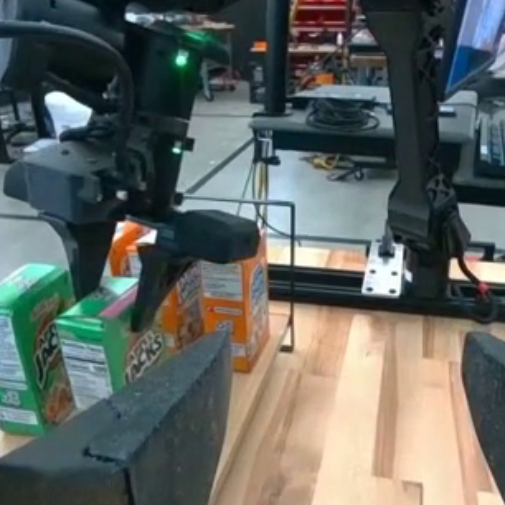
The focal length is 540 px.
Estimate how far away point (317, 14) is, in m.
5.709
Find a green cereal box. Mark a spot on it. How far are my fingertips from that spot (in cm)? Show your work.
Where the fingertips would meet: pixel (349, 354), depth ~ 11.0 cm
Green cereal box: pixel (10, 316), depth ~ 38.4 cm
Forward = object depth - fingertip depth = 38.4 - 11.0 = 27.4 cm
Right of the fingertips ~ -21.9 cm
Down from the fingertips ~ 2.1 cm
Distance = sqrt(forward**2 + right**2 + down**2) = sqrt(27.4**2 + (-21.9)**2 + 2.1**2) = 35.1 cm
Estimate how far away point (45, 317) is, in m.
0.420
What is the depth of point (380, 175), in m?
4.206
